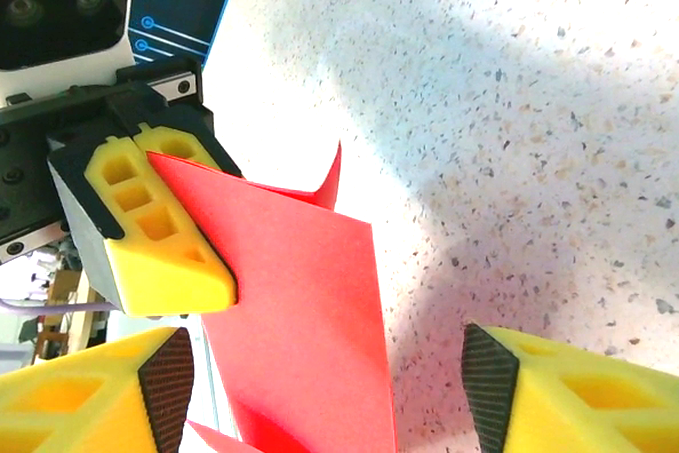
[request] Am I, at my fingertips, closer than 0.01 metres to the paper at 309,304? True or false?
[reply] False
